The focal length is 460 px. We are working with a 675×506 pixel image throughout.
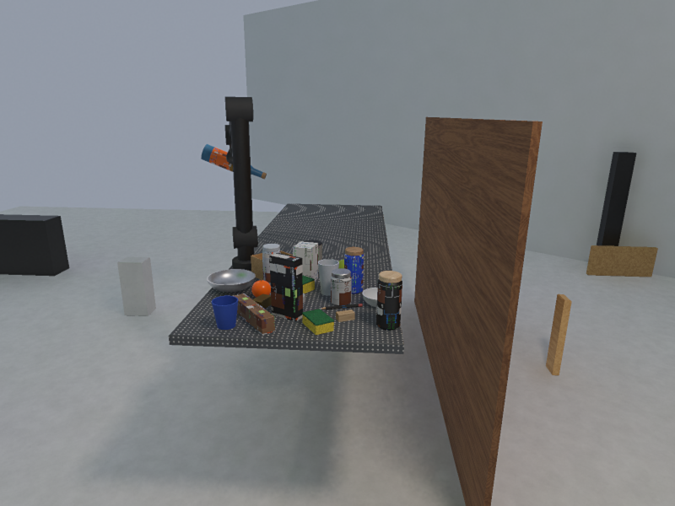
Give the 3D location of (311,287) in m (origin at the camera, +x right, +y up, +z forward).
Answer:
(-0.085, -0.113, 1.512)

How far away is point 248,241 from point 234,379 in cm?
85.4

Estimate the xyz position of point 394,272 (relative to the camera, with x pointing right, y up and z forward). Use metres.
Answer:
(0.154, -0.054, 1.237)

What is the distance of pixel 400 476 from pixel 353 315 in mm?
714

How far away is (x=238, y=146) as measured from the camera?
5.109ft

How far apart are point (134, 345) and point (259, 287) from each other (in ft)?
4.781

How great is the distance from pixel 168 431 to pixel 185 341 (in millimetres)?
844

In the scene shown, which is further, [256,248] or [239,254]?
[256,248]

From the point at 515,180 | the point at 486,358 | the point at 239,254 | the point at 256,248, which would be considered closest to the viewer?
the point at 515,180

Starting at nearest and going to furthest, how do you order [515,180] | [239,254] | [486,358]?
[515,180] < [486,358] < [239,254]

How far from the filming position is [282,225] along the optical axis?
240.1 cm

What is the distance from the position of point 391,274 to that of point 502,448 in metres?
1.011

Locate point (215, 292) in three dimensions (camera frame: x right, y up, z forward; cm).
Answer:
(-40.1, -12.9, 149.9)

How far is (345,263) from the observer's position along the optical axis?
147.4 centimetres

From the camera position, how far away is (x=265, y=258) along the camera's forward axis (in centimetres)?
148.7

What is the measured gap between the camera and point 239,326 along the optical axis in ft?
4.126

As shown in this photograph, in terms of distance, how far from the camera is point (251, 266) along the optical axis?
64.63 inches

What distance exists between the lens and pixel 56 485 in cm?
156.8

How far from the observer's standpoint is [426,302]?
8.354 ft

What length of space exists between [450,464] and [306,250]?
0.956 metres

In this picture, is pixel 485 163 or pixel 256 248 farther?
pixel 256 248

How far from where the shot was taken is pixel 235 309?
123.6 centimetres

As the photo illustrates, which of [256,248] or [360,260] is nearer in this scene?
[360,260]
